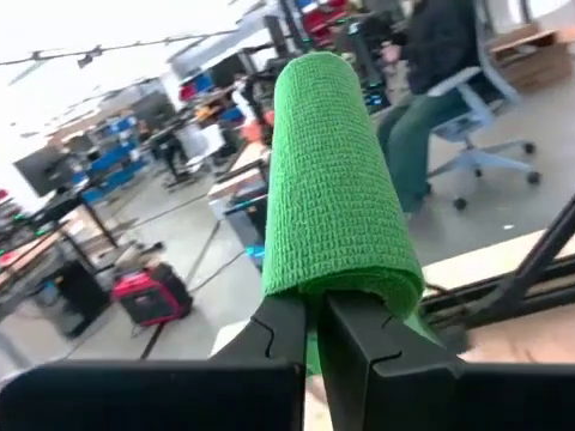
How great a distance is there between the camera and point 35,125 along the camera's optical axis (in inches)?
162.39

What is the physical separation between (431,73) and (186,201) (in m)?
3.53

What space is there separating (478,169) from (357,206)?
2630 millimetres

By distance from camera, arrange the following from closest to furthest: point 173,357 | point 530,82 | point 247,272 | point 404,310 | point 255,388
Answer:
point 255,388 < point 404,310 < point 173,357 < point 247,272 < point 530,82

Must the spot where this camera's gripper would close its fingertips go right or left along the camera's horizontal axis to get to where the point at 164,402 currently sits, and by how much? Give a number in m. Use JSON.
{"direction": "left", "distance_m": 0.018}

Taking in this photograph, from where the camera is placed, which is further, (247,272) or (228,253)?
(228,253)

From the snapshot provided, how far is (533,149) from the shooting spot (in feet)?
7.66

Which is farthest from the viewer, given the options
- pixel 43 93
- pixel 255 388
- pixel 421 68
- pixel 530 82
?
pixel 43 93

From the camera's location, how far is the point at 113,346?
2757mm

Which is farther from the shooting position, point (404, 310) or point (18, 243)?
point (18, 243)

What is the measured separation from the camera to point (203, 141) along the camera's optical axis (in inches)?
148.36

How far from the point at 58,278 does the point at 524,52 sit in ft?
13.75

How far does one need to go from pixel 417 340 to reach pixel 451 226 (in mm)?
2188

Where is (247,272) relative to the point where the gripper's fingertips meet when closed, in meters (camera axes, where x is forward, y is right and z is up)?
(2.665, -0.296, -0.387)

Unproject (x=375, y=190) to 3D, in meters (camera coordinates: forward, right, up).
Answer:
(0.105, 0.024, 0.007)

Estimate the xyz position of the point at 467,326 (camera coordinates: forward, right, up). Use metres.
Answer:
(0.571, 0.263, -0.162)

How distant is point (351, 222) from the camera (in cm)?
9.6

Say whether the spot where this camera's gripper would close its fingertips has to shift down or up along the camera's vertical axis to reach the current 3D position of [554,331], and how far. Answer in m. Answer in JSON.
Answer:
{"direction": "down", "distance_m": 0.131}

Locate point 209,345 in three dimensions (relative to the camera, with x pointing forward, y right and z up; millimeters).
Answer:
(2207, -451, -746)

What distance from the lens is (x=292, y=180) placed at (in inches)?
4.36

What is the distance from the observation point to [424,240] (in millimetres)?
2083

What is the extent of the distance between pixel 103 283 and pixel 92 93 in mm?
2333

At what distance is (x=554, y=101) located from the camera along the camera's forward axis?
2784mm

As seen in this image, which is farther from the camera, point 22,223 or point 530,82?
point 22,223

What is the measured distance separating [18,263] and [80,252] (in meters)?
0.62

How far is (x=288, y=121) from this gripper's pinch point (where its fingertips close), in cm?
5.6

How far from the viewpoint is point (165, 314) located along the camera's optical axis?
261.0cm
